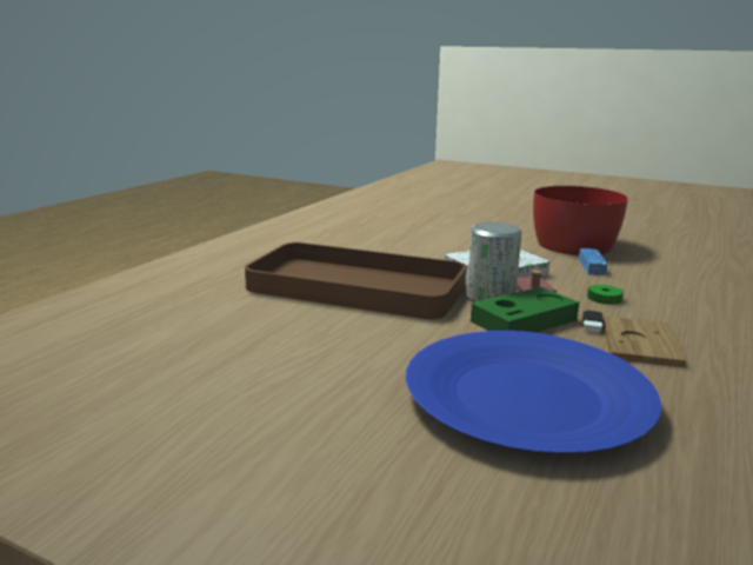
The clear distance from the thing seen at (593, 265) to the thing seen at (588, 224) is 2 centimetres.
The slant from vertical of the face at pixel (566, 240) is 15°.
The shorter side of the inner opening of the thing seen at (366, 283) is 16 centimetres.
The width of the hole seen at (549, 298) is 4 centimetres.
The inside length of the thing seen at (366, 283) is 31 centimetres.
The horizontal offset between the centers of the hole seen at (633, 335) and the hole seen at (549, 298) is 12 centimetres.
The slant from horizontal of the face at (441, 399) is 17°.
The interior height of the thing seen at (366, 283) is 3 centimetres.
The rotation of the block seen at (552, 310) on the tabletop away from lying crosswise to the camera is 33°.
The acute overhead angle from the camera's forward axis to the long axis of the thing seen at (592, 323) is 17°.
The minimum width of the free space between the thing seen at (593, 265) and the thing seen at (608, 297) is 9 centimetres.
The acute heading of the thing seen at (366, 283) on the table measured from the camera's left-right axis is 20°.
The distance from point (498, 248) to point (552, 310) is 12 centimetres.
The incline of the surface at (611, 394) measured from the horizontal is 17°.
